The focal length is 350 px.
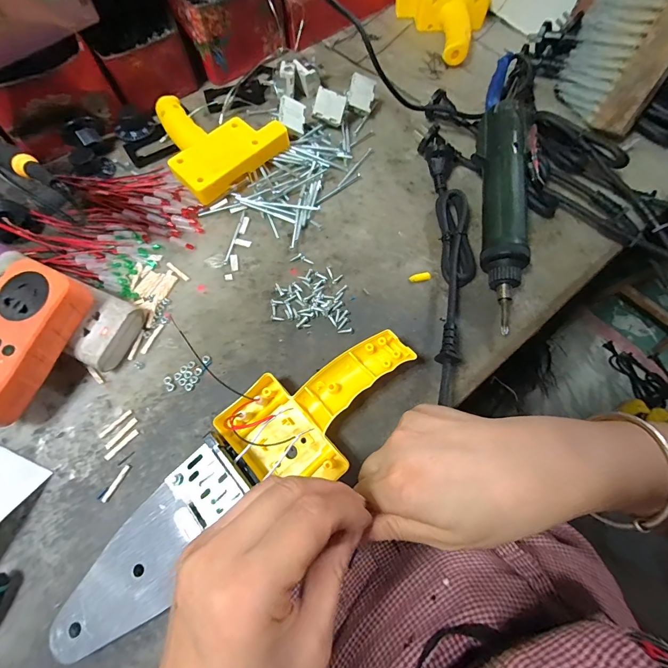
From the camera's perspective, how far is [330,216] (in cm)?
38.8

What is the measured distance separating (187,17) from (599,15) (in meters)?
0.48

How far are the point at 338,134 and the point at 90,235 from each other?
307 mm

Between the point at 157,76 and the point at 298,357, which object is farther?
the point at 157,76

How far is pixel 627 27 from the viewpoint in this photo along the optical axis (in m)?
0.38

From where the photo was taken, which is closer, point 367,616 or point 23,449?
point 23,449

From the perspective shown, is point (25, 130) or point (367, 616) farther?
point (25, 130)

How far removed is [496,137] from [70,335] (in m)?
0.45

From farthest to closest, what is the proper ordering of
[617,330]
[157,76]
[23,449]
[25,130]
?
1. [617,330]
2. [157,76]
3. [25,130]
4. [23,449]

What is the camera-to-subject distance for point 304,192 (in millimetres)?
391

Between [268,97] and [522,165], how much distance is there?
13.19 inches

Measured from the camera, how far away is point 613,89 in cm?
39.4

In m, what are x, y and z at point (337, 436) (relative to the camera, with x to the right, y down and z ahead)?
(0.003, 0.086, 0.292)

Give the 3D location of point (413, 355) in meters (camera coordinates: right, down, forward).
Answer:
(0.063, 0.017, 0.276)

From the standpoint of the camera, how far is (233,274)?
1.170 ft

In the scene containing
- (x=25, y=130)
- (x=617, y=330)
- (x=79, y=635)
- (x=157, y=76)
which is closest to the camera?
(x=79, y=635)

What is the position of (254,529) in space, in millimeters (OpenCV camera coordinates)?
(-33, 81, 143)

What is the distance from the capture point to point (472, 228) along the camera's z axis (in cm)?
37.6

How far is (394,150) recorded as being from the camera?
1.399ft

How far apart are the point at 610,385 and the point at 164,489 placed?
136.2 centimetres

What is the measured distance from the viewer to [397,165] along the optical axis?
41.7 centimetres

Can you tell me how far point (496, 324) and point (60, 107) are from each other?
0.52 m

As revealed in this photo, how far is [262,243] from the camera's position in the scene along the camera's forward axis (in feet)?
1.22
